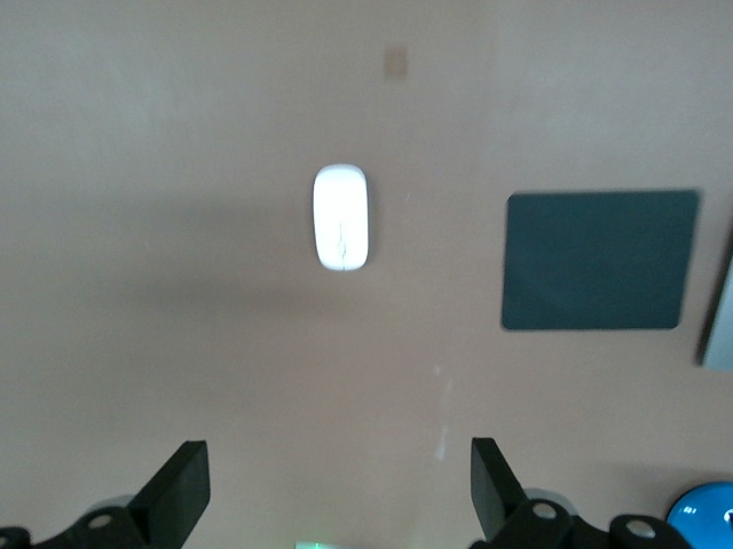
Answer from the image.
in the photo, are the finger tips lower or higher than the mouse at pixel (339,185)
lower

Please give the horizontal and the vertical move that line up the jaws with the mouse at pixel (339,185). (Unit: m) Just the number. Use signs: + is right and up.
-0.023, 0.135

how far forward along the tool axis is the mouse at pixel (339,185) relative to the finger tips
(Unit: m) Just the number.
0.325

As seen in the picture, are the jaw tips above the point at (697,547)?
yes

